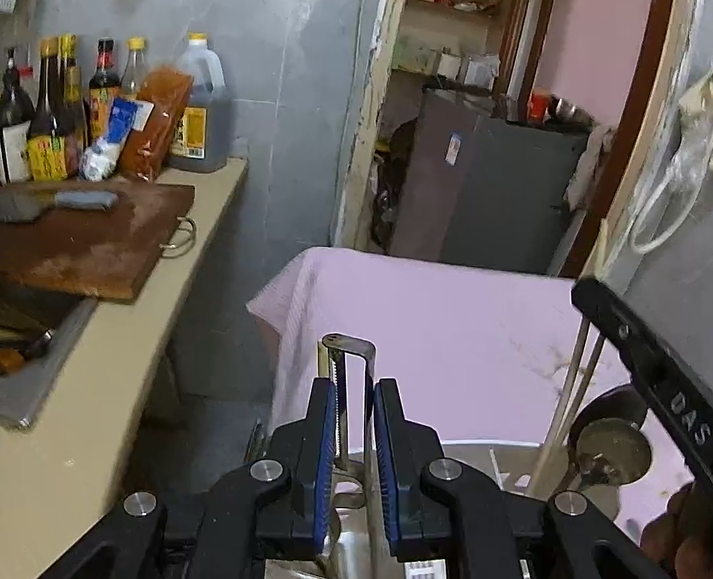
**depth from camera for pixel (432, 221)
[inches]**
~55.9 in

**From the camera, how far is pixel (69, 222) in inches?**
~17.1 in

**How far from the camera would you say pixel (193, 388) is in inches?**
~44.4 in

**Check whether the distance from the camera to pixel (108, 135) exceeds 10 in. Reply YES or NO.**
YES

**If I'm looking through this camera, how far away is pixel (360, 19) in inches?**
~25.1 in

